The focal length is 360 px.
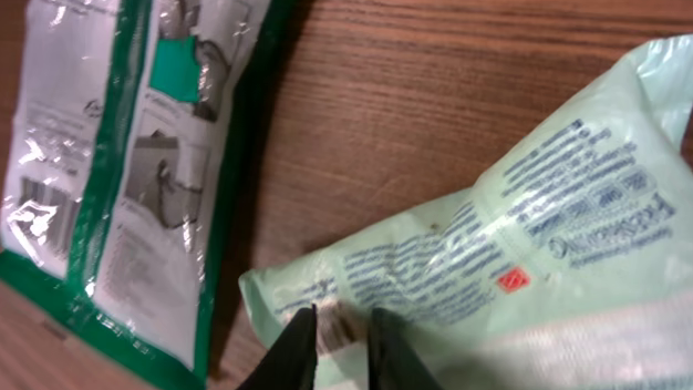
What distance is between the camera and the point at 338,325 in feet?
0.33

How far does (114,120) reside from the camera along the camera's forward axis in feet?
0.49

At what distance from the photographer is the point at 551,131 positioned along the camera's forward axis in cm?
7.4

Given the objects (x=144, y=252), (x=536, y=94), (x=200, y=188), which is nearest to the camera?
(x=536, y=94)

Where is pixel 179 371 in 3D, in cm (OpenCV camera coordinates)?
(-7.0, 7.4, 14.9)

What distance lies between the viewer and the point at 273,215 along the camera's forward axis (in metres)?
0.13

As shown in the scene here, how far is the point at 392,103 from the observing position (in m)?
0.11

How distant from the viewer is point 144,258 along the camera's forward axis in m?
0.14

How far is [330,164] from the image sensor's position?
122 millimetres

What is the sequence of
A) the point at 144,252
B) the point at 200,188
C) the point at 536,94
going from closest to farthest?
1. the point at 536,94
2. the point at 200,188
3. the point at 144,252

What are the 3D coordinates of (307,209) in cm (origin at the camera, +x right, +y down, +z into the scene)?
(-1.4, 0.5, 12.8)

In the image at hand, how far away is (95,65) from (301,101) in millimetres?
94

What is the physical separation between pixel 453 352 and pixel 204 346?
0.10 m

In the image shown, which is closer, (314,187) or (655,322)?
(655,322)

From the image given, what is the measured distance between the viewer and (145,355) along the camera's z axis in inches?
6.07

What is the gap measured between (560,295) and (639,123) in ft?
0.13

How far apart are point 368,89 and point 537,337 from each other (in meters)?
0.08

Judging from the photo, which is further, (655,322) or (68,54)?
(68,54)

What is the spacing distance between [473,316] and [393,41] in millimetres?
81

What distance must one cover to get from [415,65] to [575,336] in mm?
81

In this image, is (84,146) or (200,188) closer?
(200,188)

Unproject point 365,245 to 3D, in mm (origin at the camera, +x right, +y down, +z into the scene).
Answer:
(5, 13, 96)

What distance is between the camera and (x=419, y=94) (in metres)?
0.11
